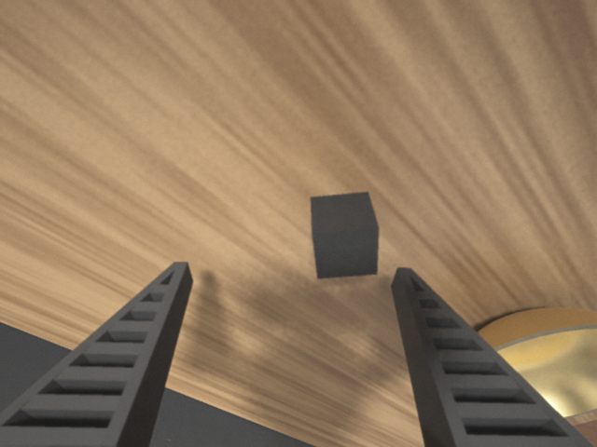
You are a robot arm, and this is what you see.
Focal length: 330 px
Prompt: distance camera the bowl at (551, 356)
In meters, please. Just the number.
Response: 0.173

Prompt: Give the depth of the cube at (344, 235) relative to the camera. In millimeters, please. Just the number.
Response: 100

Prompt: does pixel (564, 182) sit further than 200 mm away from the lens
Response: No

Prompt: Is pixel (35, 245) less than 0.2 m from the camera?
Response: Yes

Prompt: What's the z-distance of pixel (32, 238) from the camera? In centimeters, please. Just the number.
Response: 13.0

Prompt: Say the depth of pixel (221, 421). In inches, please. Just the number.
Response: 9.6

